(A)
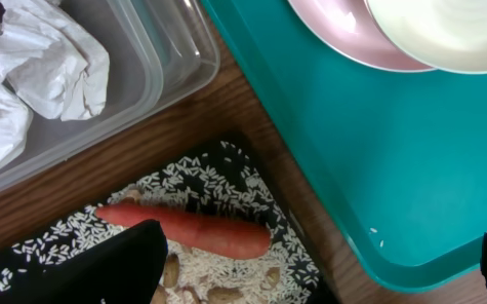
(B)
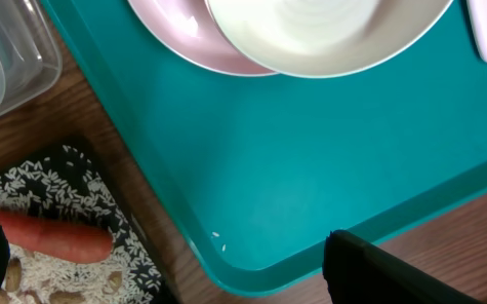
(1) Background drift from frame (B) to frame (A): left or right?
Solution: Right.
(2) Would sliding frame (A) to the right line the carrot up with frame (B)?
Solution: No.
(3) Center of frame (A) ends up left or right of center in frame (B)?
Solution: Left.
